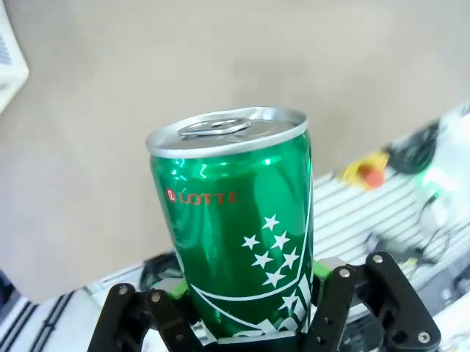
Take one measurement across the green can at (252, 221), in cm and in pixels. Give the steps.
True size ≈ 5.5 cm
Opposite edges: (170, 234), (311, 213)
Size in the image = √((311 - 170)² + (234 - 213)²) = 143 px
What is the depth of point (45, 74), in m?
0.30
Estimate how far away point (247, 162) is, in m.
0.08
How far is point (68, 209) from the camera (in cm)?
37.5
